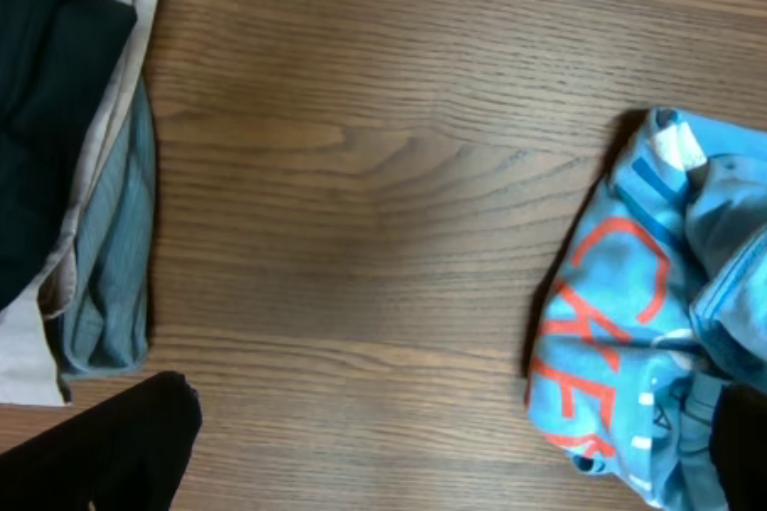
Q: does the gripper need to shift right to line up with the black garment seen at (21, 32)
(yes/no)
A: no
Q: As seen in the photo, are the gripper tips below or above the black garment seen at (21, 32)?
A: below
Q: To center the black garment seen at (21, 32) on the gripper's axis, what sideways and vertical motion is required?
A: 5.6 inches to the left; 1.8 inches up
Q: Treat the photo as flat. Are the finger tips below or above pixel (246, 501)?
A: above
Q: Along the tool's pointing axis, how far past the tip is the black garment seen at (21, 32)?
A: 4.5 inches
